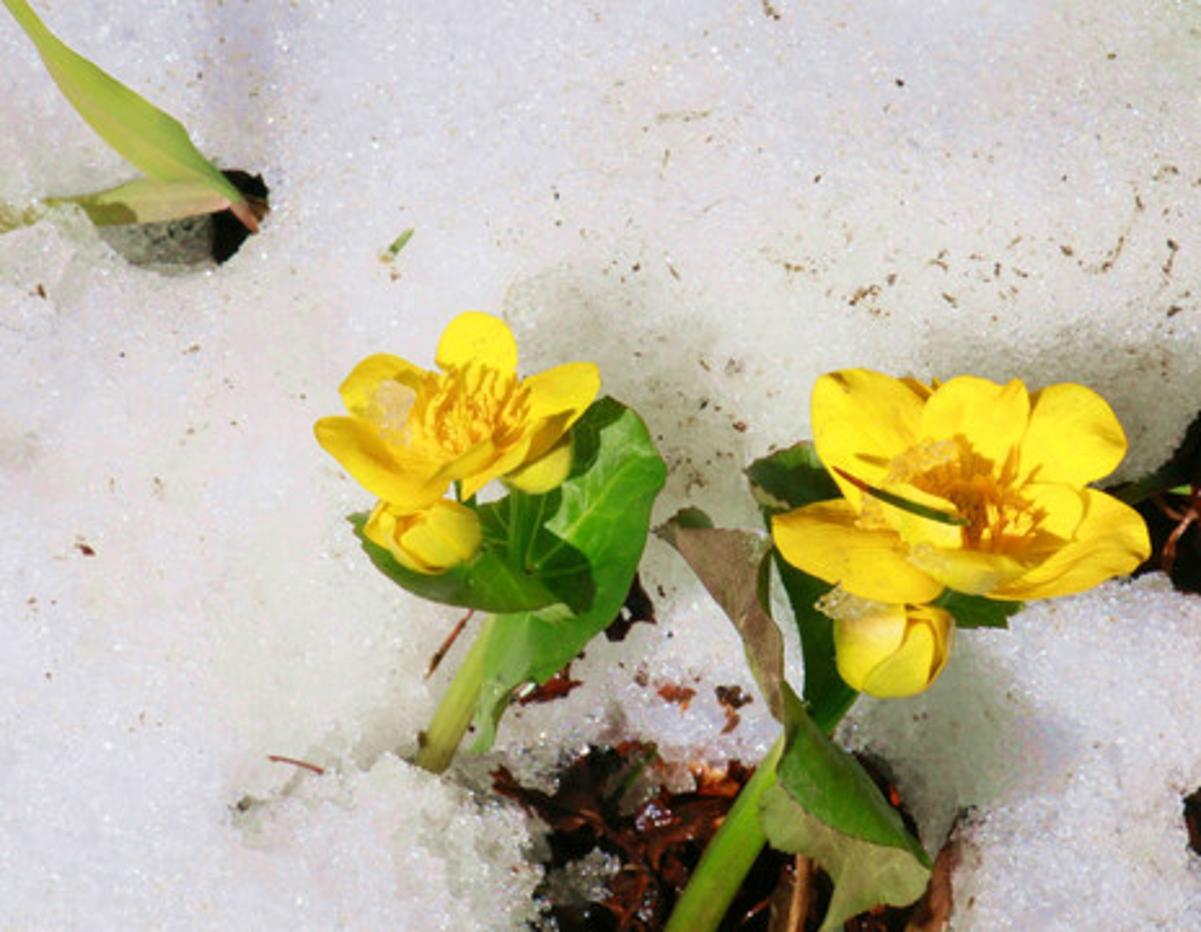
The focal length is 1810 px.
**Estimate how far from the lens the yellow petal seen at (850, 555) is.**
169 mm

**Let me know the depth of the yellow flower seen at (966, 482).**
173 mm

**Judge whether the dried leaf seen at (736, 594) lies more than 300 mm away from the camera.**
No

